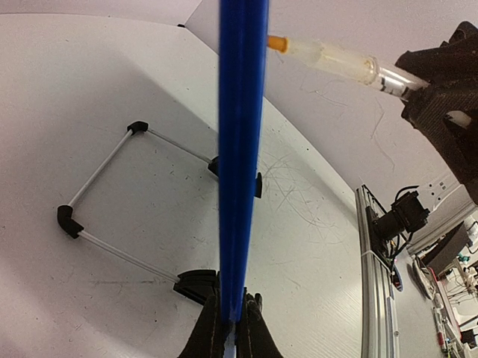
[INFO] Euclidean distance to the small yellow cap from fingertips: 93 mm
[INFO] fingertip distance (the blue strip): 93 mm
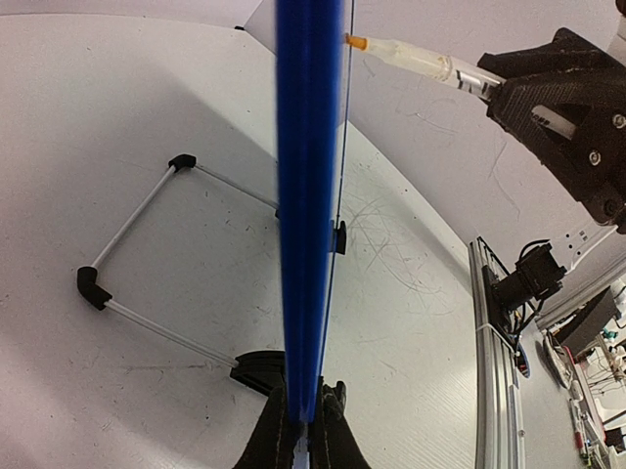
[INFO] Euclidean distance to the small yellow cap from fingertips: 107 mm
[INFO] fingertip distance (the blue strip at (309, 41)): 95 mm
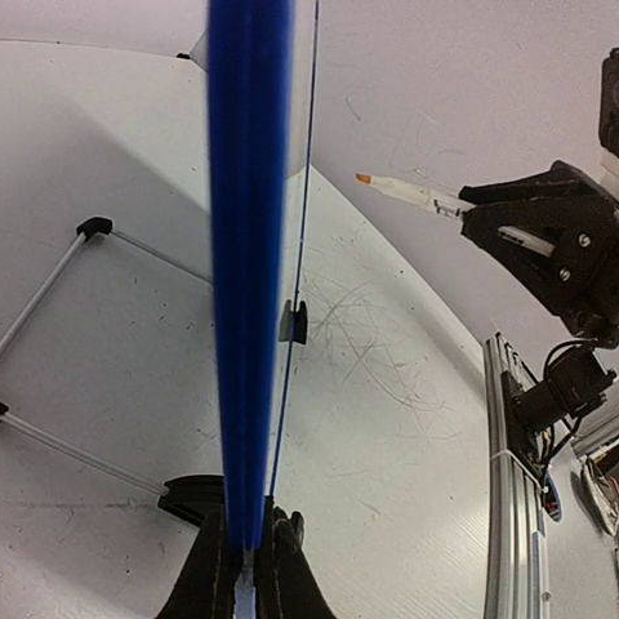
[INFO] Euclidean distance to the blue strip at (250, 31) from fingertips: 97 mm
